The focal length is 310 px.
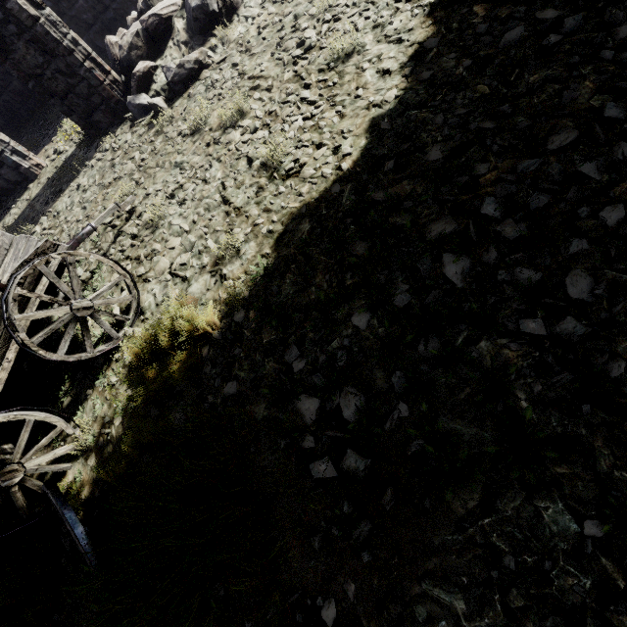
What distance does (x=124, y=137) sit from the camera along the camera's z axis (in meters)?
5.89

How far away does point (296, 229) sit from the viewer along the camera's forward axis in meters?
3.23

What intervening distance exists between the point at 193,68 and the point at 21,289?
472 centimetres

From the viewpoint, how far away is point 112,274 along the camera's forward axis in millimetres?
4441

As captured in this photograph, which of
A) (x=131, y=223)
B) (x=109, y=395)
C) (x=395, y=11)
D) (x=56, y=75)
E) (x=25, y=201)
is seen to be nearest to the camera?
(x=109, y=395)

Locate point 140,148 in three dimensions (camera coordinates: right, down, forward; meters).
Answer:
(-3.01, -2.88, 5.46)

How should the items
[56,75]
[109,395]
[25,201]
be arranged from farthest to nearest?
[25,201]
[56,75]
[109,395]

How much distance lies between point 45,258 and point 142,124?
13.0 feet

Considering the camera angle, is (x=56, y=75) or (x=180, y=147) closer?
(x=180, y=147)

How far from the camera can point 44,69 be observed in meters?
5.49

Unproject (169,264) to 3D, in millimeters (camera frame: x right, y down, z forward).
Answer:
(-1809, -624, 3951)

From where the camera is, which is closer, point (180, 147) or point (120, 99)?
point (180, 147)

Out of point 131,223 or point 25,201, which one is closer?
point 131,223

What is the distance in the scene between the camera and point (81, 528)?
255 centimetres

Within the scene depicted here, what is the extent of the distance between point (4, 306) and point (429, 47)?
196 inches

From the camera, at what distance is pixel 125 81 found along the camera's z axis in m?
6.12

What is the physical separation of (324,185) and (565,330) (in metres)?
2.45

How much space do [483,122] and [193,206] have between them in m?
3.41

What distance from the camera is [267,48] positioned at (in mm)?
4863

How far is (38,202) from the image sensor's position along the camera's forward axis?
21.4 feet

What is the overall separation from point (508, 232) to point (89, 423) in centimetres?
453

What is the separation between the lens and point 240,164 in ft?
13.3

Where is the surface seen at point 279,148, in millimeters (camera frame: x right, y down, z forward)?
(-402, -1961, 3725)
